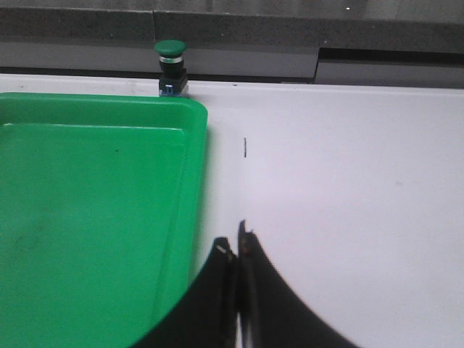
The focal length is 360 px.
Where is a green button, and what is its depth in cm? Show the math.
Location: (167, 47)
Edges: (154, 48), (185, 48)
Size in pixels = 185 − 154 = 31 px
Physical size ≈ 3.6 cm
Distance from the camera = focal length × physical size / size in pixels = 360 × 3.6 / 31 = 41.8 cm
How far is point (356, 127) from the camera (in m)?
0.434
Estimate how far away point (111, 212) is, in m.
0.306
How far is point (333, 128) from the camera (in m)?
0.430
